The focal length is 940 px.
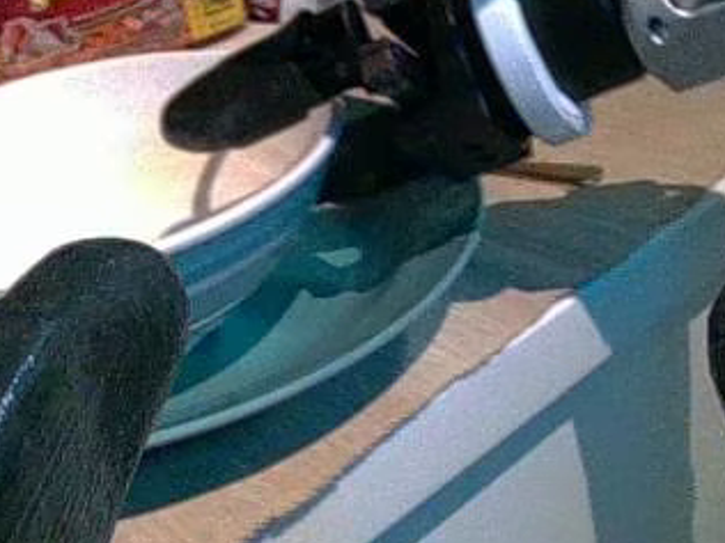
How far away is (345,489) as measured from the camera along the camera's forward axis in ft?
0.829

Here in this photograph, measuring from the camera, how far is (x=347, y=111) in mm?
275

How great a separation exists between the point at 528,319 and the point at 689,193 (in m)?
0.102

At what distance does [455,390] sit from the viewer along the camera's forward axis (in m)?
0.278

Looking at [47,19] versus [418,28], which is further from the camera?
[47,19]

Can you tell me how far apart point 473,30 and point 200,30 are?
0.372 meters

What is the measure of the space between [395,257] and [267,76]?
7.7 centimetres

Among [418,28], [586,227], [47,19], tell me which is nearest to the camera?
[418,28]

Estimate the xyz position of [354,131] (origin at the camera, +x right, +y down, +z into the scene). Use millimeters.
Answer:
(-2, -42, 279)

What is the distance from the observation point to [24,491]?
6.8 cm

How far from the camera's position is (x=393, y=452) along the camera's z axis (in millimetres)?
264

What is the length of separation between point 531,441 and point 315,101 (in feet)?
0.489

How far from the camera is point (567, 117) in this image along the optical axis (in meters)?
0.248

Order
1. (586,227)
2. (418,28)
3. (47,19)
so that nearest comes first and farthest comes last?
(418,28) < (586,227) < (47,19)

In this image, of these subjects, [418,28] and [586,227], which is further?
[586,227]

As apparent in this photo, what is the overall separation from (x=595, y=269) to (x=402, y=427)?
0.320ft

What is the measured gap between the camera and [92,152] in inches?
13.11

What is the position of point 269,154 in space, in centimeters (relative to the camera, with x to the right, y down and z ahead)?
(-2.9, -3.7, 29.5)

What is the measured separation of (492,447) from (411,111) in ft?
0.364

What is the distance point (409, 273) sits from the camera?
0.293 meters

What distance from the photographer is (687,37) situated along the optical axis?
0.760ft

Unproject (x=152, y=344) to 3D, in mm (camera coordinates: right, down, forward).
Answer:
(-21, 7, 93)

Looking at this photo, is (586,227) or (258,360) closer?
(258,360)
